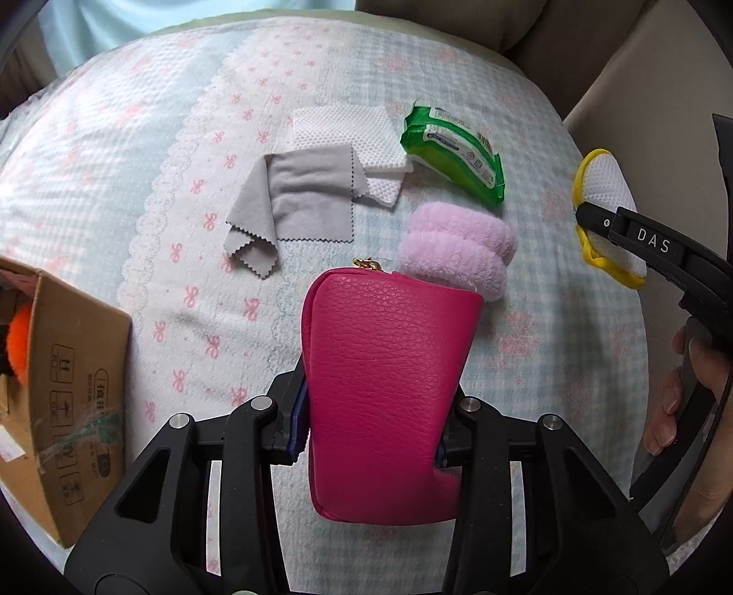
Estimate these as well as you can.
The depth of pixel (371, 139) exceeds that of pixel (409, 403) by 155 millimeters.
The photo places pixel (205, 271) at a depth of 180 millimeters.
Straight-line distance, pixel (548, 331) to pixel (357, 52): 405 millimeters.
